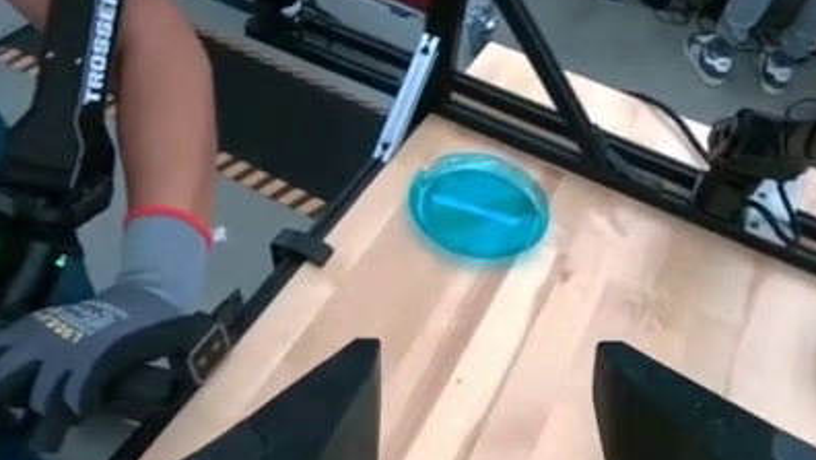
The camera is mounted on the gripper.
[INFO] the blue bowl at 477,196 range from camera (inches): 30.1
[INFO] the blue bowl at 477,196 real width (inches): 6.1
